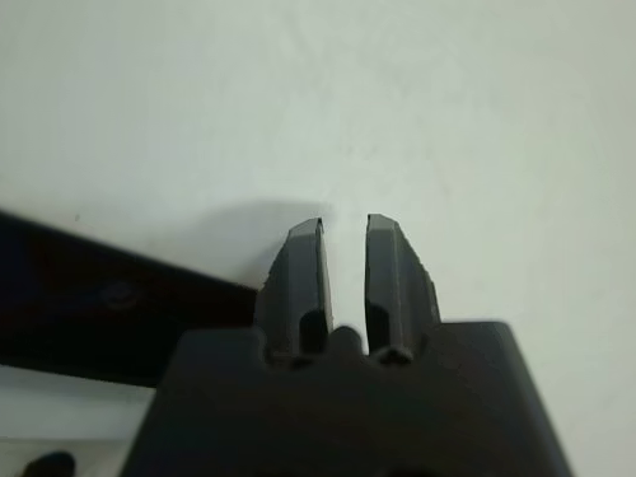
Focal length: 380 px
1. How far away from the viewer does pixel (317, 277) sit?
It's roughly 9 centimeters from the lens.
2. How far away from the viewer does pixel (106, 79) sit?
It's roughly 9 centimeters from the lens.
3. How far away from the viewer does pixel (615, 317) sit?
It's roughly 25 centimeters from the lens.
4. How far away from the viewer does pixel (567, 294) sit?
It's roughly 21 centimeters from the lens.
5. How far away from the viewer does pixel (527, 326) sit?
It's roughly 19 centimeters from the lens.
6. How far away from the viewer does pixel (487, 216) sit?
It's roughly 17 centimeters from the lens.
